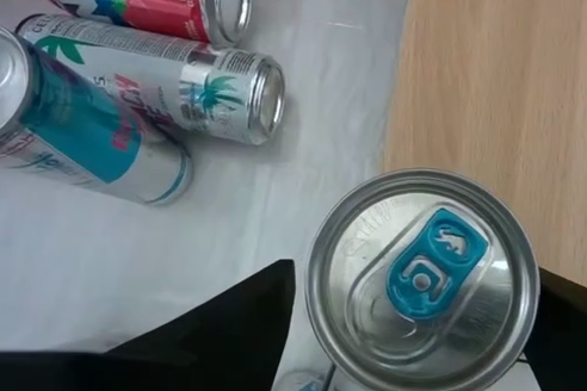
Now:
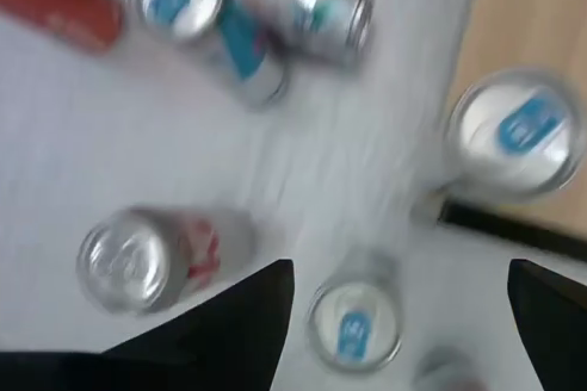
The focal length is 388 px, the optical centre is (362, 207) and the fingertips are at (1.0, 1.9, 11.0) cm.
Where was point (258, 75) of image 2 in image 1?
[130, 174]
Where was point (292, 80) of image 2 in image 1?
[199, 168]
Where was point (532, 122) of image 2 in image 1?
[440, 257]
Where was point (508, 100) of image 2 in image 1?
[405, 221]
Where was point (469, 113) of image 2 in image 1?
[343, 246]
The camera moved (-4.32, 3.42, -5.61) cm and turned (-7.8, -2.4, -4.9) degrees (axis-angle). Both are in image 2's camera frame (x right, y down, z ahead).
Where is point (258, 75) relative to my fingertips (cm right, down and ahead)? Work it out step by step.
Same point in image 1: (130, 174)
Lens distortion: small
Corrected for the turn = (130, 174) rotated by (7.8, 2.4, 4.9) degrees = (152, 102)
Disparity in x = 152 - 258 = -106 px
Pixels from centre = 152 - 362 = -210 px
Depth = (focal length * move right - pixels from centre * move ahead) / disparity = (388 * (-4.32) - (-210) * (-5.61)) / (-106) = (-1676.16 - 1178.1) / (-106) = -2854.26 / (-106) = 26.9 cm
Right of the camera = (x - centre x) * depth / focal length = (258 - 362) * 26.9 / 388 = -7.2 cm
Down from the camera = (y - centre y) * depth / focal length = (75 - 207) * 26.9 / 388 = -9.2 cm
From the fingertips = (right, down, depth) - fingertips = (-7.2, -9.2, 26.9) - (1.0, 1.9, 11.0) = (-8.2, -11.1, 15.9) cm
Between the fingers? no
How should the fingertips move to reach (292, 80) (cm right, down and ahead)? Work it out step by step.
Same point in image 1: (199, 168)
Lens distortion: small
Corrected for the turn = (199, 168) rotated by (7.8, 2.4, 4.9) degrees = (220, 101)
Disparity in x = 220 - 292 = -72 px
Pixels from centre = 220 - 362 = -142 px
Depth = (focal length * move right - pixels from centre * move ahead) / disparity = (388 * (-4.32) - (-142) * (-5.61)) / (-72) = (-1676.16 - 796.62) / (-72) = -2472.78 / (-72) = 34.3 cm
Right of the camera = (x - centre x) * depth / focal length = (292 - 362) * 34.3 / 388 = -6.2 cm
Down from the camera = (y - centre y) * depth / focal length = (80 - 207) * 34.3 / 388 = -11.2 cm
From the fingertips = (right, down, depth) - fingertips = (-6.2, -11.2, 34.3) - (1.0, 1.9, 11.0) = (-7.2, -13.1, 23.3) cm
Between the fingers? no
